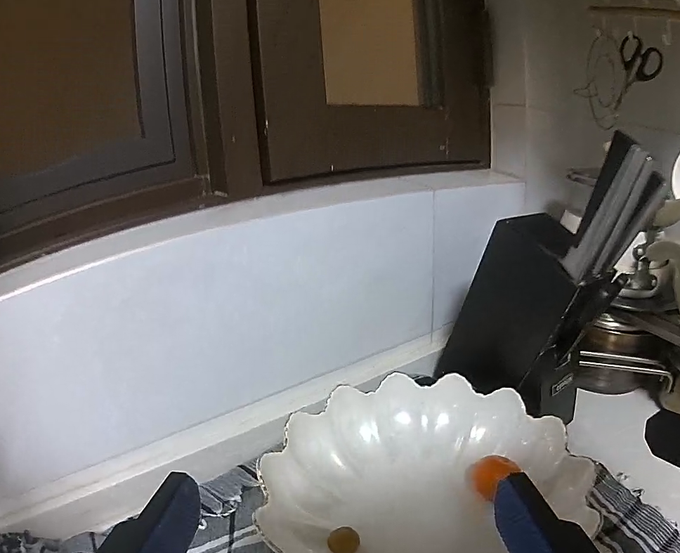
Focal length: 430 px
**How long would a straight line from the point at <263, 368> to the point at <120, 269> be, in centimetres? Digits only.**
18

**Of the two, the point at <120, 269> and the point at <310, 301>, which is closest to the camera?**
point at <120, 269>

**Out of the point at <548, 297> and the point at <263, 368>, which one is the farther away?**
point at <263, 368>

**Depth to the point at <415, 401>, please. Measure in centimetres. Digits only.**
43

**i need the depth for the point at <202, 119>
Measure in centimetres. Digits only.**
42

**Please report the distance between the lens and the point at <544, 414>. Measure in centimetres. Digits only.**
40

